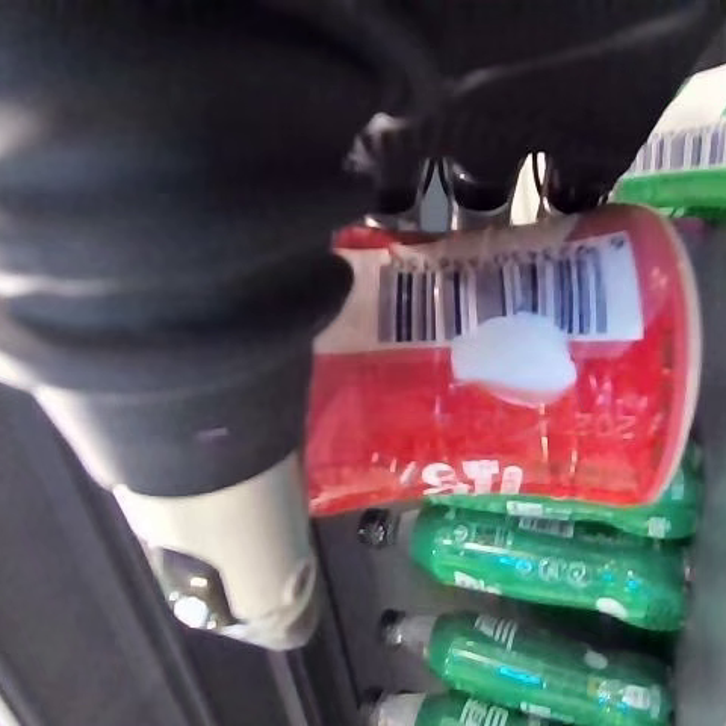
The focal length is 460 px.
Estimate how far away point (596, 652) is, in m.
0.282
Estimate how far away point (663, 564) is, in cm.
24.5
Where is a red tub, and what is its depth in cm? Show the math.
Location: (511, 380)
Endpoints: (498, 230), (505, 492)
Size in the image = √((505 − 498)² + (492 − 230)²) = 262 px
Actual size ≈ 5.6 cm
Distance = focal length × actual size ÷ size in the image = 460 × 5.6 ÷ 262 = 9.8 cm
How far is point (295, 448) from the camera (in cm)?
7.0
